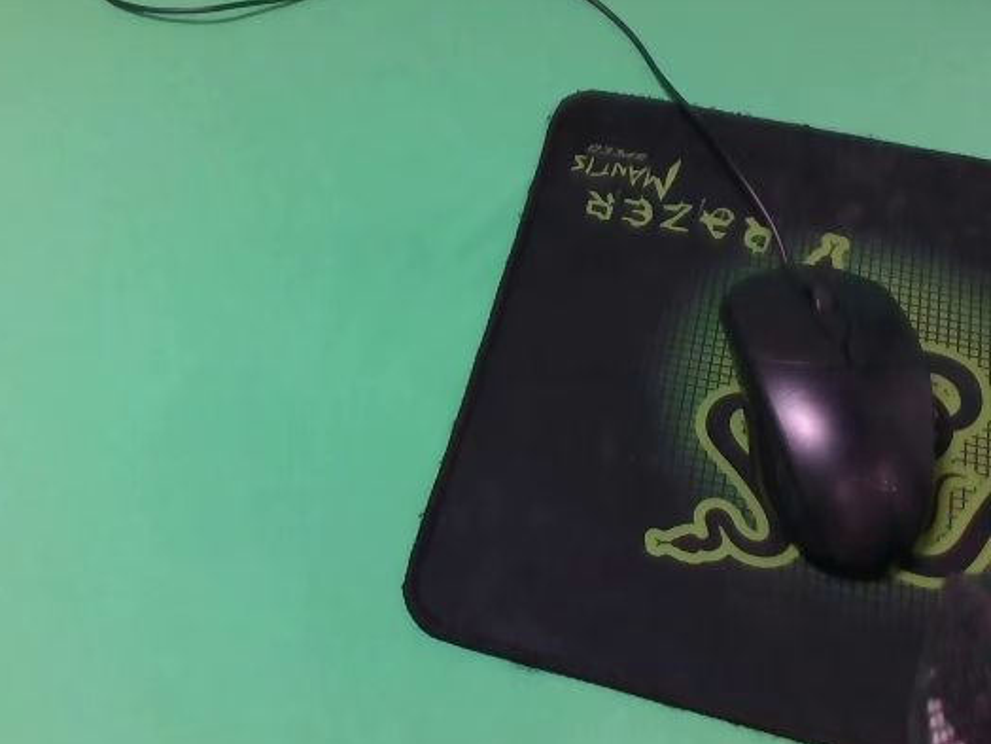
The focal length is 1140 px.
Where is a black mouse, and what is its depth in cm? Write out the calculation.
Pixel: (825, 347)
Edge pixels: (809, 267), (874, 577)
Apparent size = √((874 - 809)² + (577 - 267)²) = 317 px
Real size ≈ 10.9 cm
Distance from the camera = focal length × real size / apparent size = 1140 × 10.9 / 317 = 39.2 cm
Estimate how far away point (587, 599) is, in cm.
36.6
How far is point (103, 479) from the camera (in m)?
0.397
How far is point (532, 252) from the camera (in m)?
0.442
